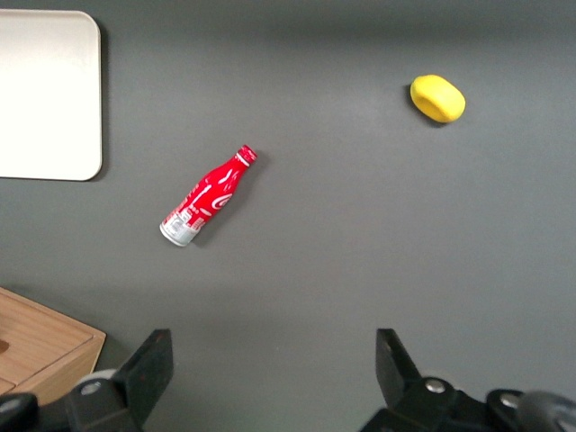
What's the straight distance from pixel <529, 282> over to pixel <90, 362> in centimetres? 74.2 centimetres
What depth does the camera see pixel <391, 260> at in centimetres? 57.1 centimetres
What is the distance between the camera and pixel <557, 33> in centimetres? 52.9 centimetres
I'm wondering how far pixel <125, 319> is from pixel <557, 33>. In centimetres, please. 84.0 centimetres
